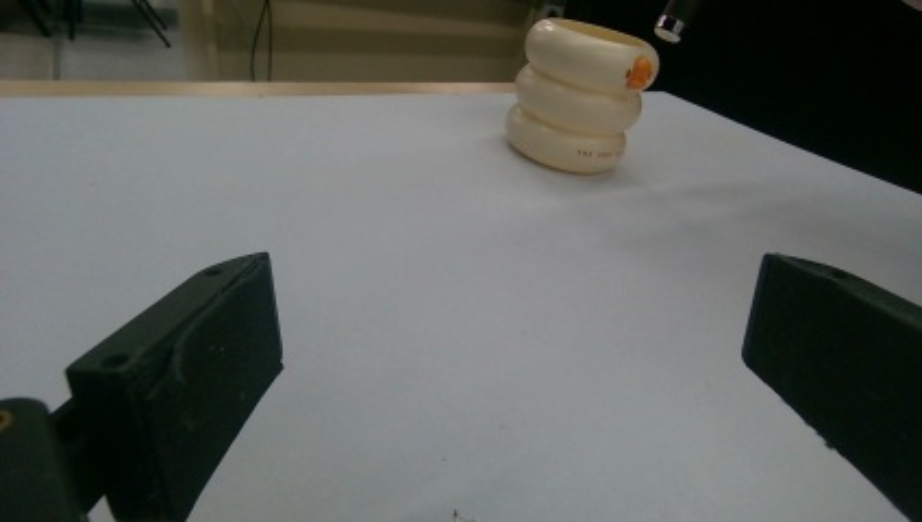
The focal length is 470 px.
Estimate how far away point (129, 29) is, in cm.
282.6
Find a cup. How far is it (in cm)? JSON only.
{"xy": [577, 98], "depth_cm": 34.0}
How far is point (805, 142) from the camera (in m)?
0.672
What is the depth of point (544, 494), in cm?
14.9
